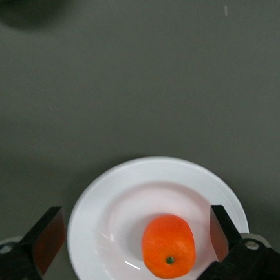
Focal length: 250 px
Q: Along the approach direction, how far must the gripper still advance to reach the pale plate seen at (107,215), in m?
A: Approximately 0.145 meters.
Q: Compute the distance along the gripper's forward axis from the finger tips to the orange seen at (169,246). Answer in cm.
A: Approximately 10.6 centimeters.
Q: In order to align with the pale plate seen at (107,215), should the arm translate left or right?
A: Left.
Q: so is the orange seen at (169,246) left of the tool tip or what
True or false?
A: False.
